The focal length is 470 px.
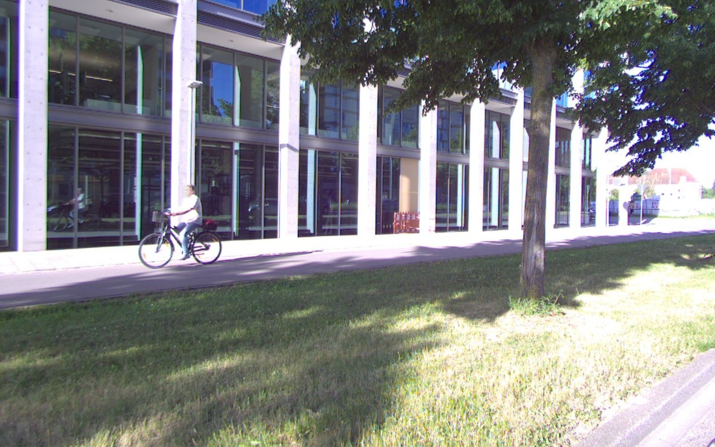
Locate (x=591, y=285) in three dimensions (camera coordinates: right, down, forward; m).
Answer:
(4.12, 1.04, 8.49)

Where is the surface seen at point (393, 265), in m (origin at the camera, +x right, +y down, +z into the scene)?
(0.81, 0.92, 10.94)

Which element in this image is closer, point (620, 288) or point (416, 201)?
point (620, 288)

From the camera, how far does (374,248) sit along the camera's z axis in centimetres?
1398

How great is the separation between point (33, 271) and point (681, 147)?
18.1 metres

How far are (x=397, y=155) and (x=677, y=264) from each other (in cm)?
1312

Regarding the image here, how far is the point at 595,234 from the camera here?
2299cm

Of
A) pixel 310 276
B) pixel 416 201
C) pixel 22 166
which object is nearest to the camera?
pixel 310 276

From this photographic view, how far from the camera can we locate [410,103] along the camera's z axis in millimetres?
8269

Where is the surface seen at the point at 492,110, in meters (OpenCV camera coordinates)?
(8.00, -6.44, 27.93)

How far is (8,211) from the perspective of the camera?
45.8 ft

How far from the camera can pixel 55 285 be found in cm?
777

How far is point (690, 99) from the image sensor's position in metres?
12.2

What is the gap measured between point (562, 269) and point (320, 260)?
5.40 meters

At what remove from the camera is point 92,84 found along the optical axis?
24.6m

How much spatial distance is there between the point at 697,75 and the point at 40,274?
1606 centimetres

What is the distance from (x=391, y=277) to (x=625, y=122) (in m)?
9.51

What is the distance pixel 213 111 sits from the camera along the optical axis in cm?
3931

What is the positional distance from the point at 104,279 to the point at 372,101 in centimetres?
1274

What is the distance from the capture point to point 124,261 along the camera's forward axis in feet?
33.8

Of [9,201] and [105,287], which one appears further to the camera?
[9,201]

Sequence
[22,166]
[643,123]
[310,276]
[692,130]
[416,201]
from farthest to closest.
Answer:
[416,201]
[643,123]
[692,130]
[22,166]
[310,276]

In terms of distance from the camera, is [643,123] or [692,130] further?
[643,123]
